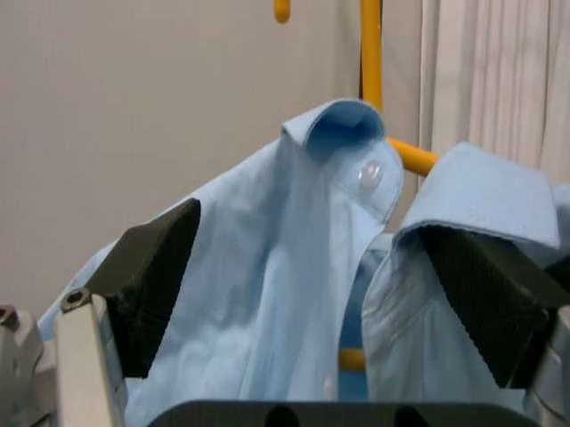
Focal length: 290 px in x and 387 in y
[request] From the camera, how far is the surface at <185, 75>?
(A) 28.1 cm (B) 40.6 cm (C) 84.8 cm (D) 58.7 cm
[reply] D
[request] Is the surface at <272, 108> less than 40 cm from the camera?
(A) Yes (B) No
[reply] B
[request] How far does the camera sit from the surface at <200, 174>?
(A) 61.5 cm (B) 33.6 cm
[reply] A
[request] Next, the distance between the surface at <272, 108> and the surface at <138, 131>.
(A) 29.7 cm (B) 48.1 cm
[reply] A
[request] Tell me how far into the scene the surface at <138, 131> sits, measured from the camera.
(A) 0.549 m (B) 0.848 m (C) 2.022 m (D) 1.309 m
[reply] A
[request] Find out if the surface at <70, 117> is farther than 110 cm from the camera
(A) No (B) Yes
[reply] A
